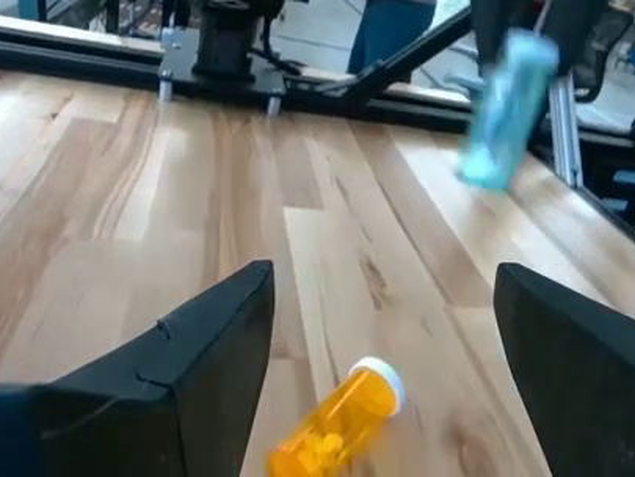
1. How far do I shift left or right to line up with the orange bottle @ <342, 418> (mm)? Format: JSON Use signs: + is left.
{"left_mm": 13}
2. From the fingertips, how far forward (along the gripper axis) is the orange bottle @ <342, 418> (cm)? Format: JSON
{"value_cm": 6.9}
